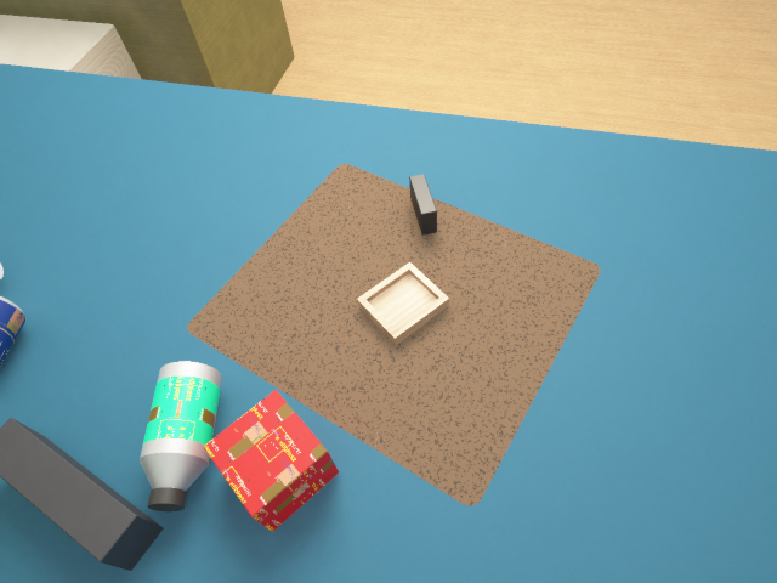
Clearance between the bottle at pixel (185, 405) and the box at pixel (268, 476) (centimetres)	0.9 centimeters
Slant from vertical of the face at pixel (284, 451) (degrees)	90 degrees
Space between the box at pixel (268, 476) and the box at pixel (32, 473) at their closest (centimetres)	7.2 centimeters
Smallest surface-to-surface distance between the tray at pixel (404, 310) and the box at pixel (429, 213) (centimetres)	5.3 centimeters
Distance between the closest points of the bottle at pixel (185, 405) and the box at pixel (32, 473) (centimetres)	0.8 centimeters
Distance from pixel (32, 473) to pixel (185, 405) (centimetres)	13.8 centimeters
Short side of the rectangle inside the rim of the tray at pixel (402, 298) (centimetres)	5.2 centimeters
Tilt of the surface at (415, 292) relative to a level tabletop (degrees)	0 degrees
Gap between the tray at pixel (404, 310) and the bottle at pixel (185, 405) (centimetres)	16.2 centimeters
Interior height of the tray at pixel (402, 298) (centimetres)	0.8 centimeters
